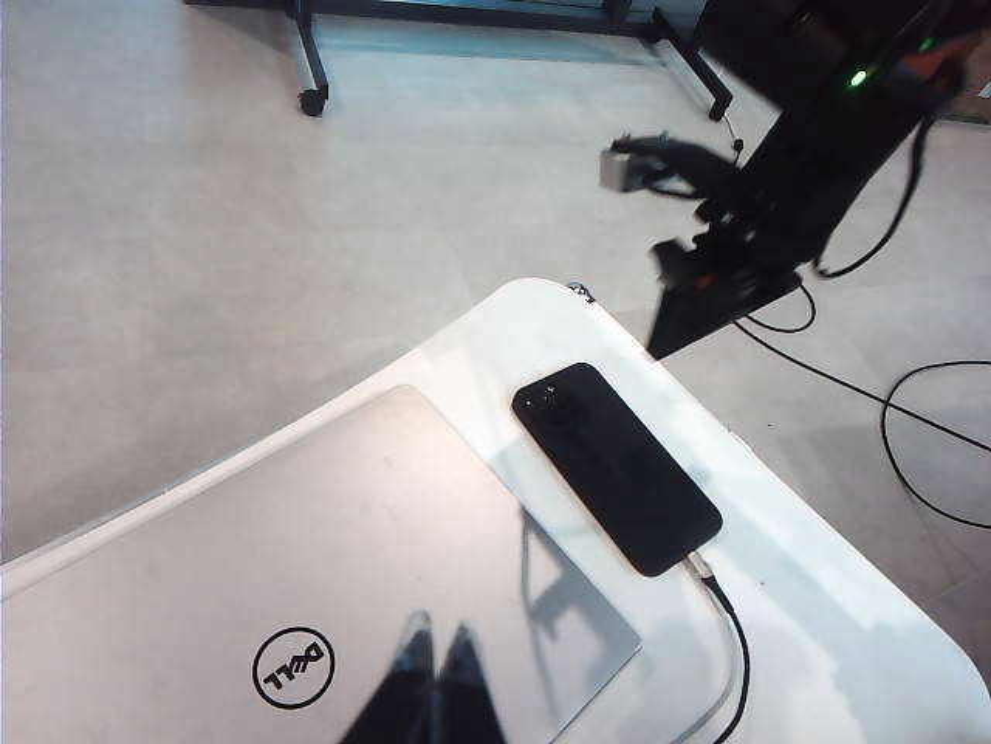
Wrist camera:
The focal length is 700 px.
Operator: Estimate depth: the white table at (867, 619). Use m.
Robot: The white table at (867, 619) sits about 0.481 m away.
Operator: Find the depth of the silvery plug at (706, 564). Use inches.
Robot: It's roughly 18.6 in from the lens.
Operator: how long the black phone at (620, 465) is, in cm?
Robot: Roughly 16.1 cm at its longest.
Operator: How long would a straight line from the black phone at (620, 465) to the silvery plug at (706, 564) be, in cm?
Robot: Close to 8.6 cm.
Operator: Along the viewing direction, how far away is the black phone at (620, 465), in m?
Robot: 0.496 m, roughly.
